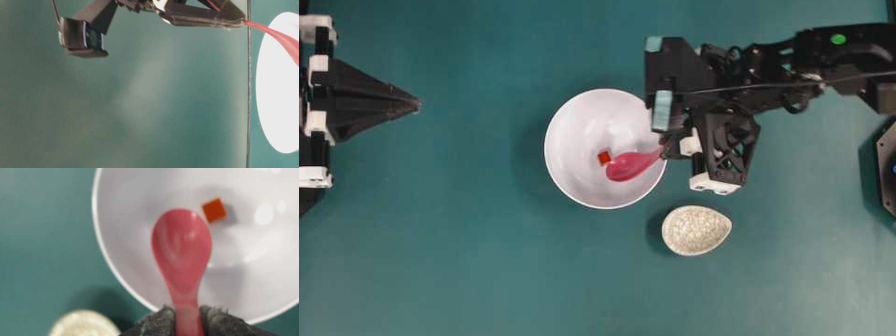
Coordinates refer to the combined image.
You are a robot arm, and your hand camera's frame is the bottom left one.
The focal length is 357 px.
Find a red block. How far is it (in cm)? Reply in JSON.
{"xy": [213, 209], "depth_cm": 25.6}
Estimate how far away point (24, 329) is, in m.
0.308
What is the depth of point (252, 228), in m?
0.265
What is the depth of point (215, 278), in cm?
25.7
